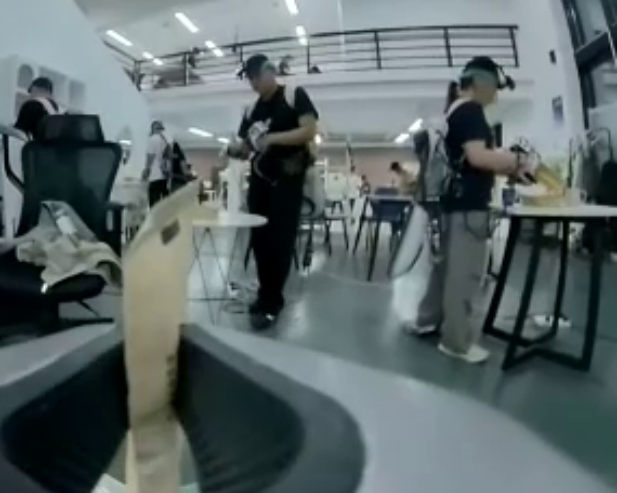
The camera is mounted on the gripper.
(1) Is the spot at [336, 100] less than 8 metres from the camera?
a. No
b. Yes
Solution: b
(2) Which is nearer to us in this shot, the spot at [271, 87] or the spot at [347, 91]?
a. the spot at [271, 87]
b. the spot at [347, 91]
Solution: a
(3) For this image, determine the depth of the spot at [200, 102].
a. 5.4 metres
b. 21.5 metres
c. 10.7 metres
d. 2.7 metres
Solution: a
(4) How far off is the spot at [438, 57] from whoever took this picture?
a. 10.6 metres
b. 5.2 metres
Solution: b
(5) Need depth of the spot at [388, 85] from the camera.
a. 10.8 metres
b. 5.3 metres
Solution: b
